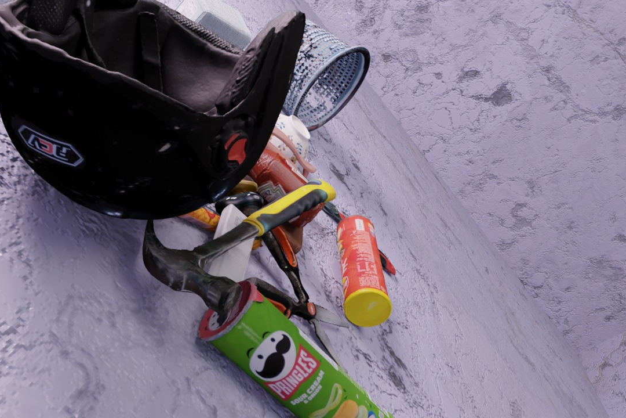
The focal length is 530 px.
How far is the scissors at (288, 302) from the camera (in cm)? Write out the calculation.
Edge pixels: (266, 232), (341, 366)
True size parallel to the image plane ≈ 19.6 cm
Size in the image = √((341 − 266)² + (366 − 232)²) = 154 px
Depth = focal length × true size / size in the image = 530 × 19.6 / 154 = 67.5 cm
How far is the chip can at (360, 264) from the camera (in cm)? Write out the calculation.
Edge pixels: (348, 216), (371, 326)
True size parallel to the image plane ≈ 18.6 cm
Size in the image = √((371 − 348)² + (326 − 216)²) = 112 px
Depth = focal length × true size / size in the image = 530 × 18.6 / 112 = 88.0 cm
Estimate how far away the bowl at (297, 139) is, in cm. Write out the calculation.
Edge pixels: (274, 126), (308, 146)
True size parallel to the image plane ≈ 7.4 cm
Size in the image = √((308 − 274)² + (146 − 126)²) = 39 px
Depth = focal length × true size / size in the image = 530 × 7.4 / 39 = 100.6 cm
